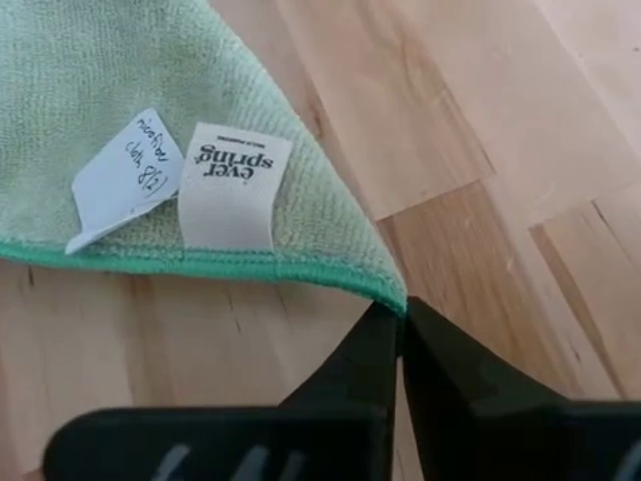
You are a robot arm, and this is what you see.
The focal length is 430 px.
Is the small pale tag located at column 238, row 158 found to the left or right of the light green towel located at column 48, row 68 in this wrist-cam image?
right

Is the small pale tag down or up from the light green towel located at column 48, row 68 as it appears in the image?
down

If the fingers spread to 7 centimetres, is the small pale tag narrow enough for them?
yep

